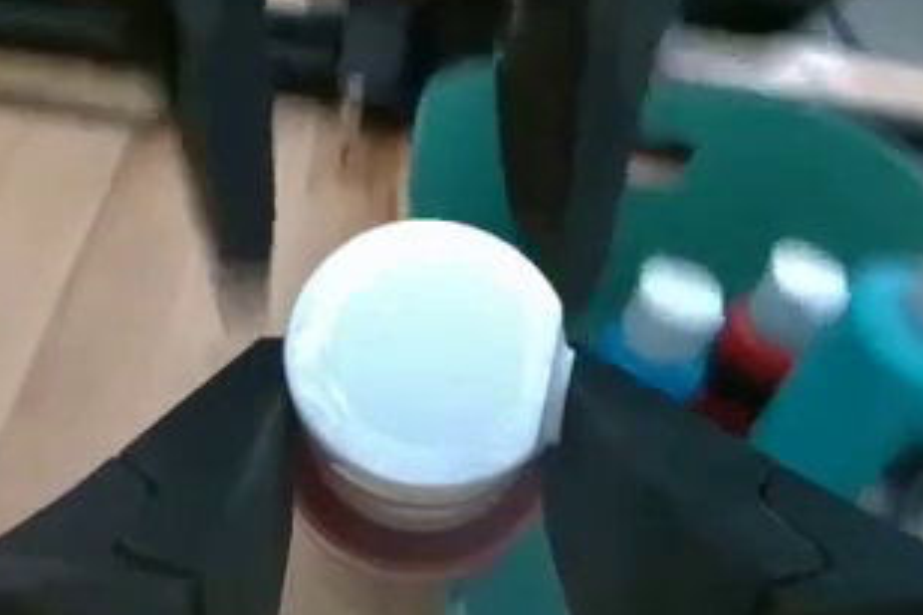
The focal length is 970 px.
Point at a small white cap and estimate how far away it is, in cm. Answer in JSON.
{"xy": [799, 300], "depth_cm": 31.2}
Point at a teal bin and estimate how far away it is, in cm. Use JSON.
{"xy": [790, 174], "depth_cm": 38.2}
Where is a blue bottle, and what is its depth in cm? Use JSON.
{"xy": [918, 371], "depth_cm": 23.6}
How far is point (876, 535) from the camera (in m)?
0.06
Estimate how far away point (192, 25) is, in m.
0.13
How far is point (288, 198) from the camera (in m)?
0.47
